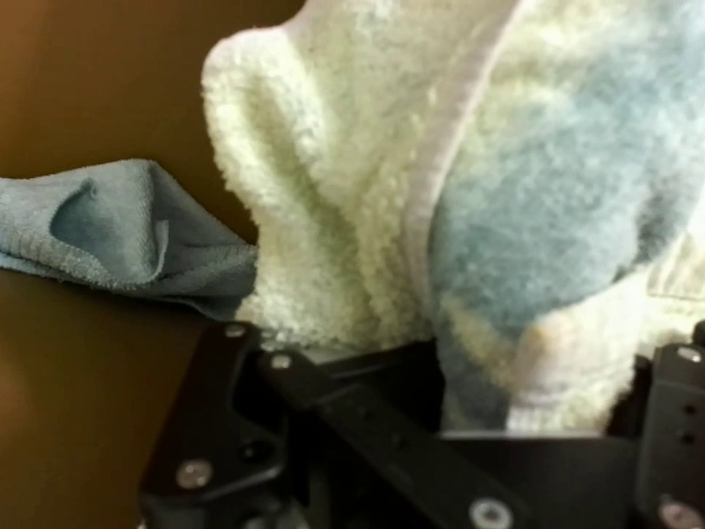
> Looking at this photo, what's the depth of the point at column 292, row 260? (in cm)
around 14.1 cm
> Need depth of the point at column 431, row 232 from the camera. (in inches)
around 4.6 in
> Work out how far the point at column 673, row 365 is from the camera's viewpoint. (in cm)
around 10.5 cm
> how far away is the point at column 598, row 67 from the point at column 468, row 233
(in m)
around 0.041 m
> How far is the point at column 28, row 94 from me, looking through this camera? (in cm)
around 36.4 cm
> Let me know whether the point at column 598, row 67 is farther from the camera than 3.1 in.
yes
